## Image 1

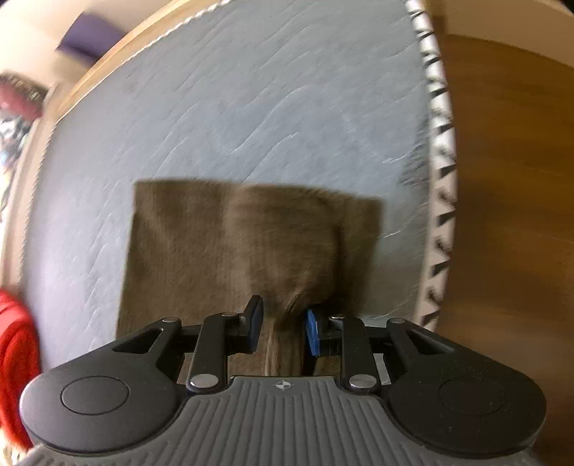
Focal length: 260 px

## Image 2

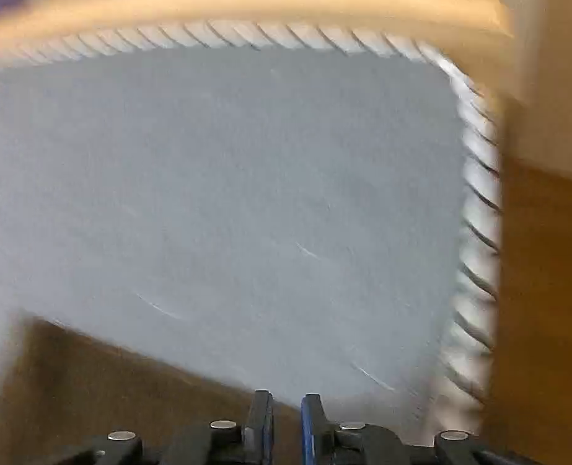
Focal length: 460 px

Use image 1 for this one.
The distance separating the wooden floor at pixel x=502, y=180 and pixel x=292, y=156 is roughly 14.5 cm.
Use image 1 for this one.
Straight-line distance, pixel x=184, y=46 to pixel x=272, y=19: 16.3 cm.
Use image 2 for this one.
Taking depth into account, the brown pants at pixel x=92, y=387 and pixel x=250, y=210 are 15.8 cm apart.
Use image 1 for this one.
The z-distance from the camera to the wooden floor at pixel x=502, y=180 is 11.7 cm.
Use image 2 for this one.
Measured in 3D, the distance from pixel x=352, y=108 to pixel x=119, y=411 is 28.7 cm.
